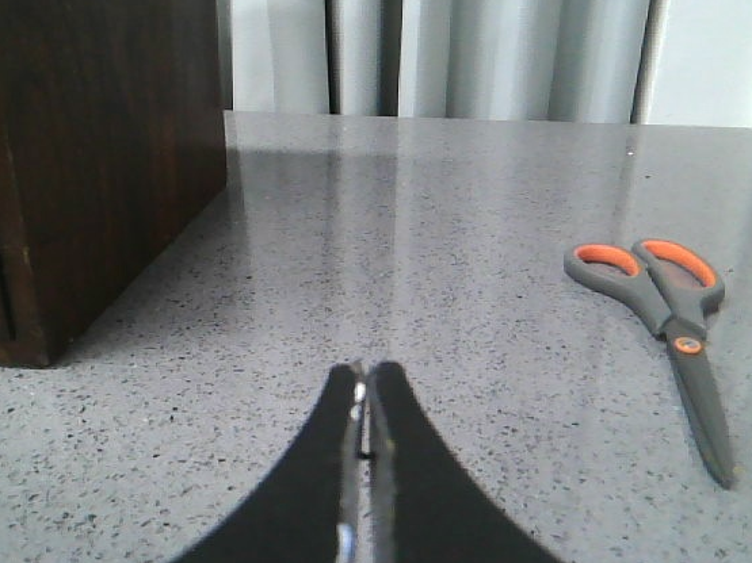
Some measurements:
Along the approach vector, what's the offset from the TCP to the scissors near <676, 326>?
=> 0.176m.
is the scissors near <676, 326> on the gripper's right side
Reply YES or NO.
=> YES.
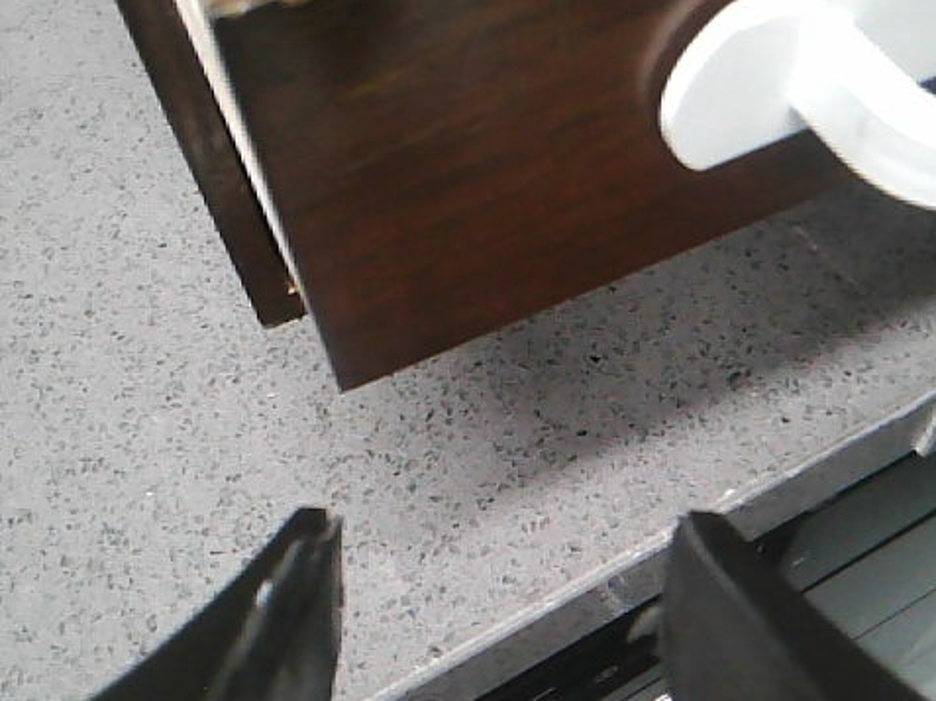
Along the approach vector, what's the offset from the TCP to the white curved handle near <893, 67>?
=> 0.037m.
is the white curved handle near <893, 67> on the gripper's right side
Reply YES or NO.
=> YES.
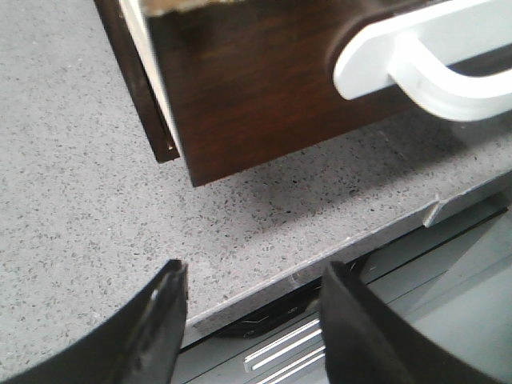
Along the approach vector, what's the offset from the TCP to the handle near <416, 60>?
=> 0.035m.
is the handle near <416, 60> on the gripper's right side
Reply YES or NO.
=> YES.
